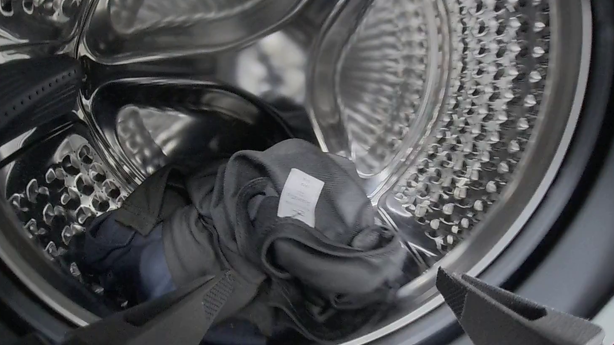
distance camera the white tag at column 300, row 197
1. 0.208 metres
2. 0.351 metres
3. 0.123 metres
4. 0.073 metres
3. 0.123 metres
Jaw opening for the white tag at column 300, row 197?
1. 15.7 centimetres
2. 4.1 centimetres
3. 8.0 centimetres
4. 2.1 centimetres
4. 2.1 centimetres
